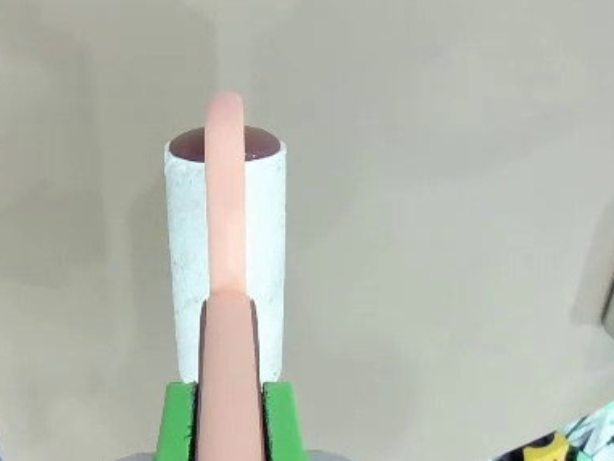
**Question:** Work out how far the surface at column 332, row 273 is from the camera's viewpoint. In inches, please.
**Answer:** Approximately 13.8 in.

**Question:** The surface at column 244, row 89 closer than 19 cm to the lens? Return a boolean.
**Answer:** false

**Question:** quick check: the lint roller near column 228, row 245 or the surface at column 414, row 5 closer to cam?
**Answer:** The lint roller near column 228, row 245.

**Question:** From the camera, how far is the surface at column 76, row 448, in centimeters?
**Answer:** Around 32.2 cm.

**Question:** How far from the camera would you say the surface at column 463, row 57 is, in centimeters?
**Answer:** The depth is 33.3 cm.

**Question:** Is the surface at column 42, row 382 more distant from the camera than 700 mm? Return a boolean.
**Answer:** false

